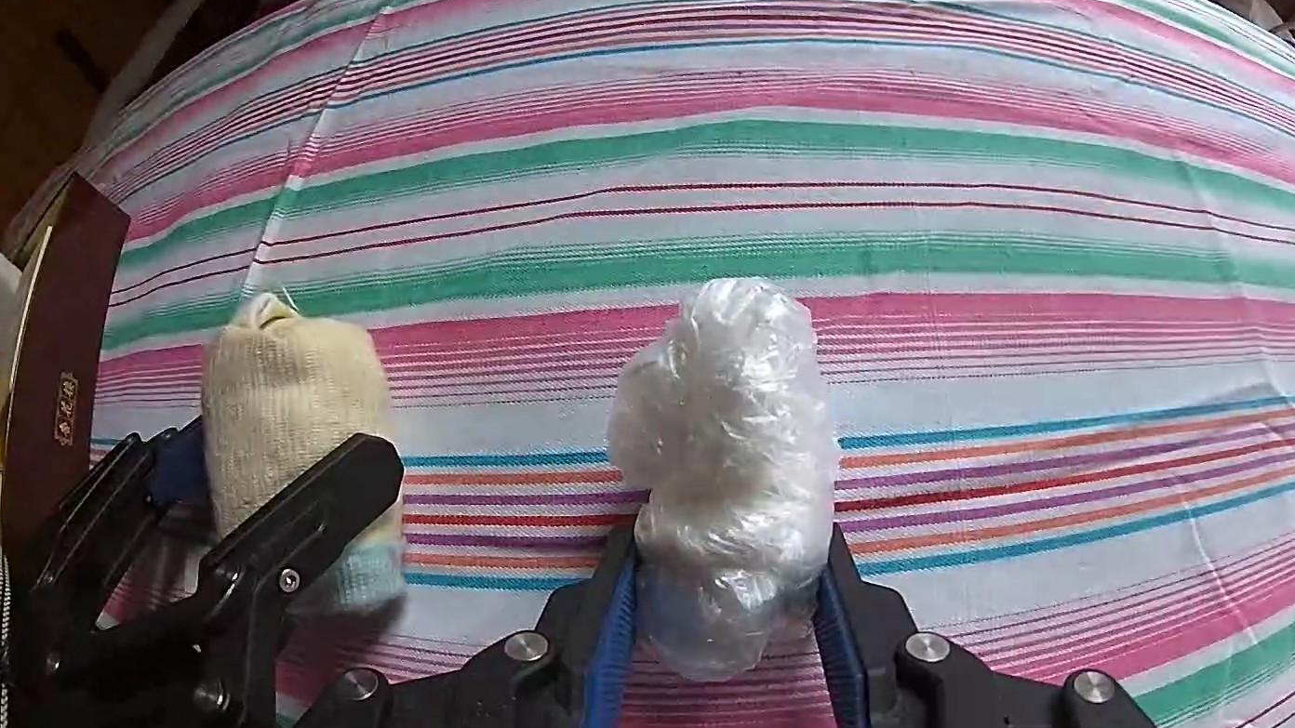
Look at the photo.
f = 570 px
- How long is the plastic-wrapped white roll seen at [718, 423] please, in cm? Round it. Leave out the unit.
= 7
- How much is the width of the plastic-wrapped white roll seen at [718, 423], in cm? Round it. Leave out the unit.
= 3
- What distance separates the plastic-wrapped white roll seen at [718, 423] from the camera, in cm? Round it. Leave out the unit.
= 10
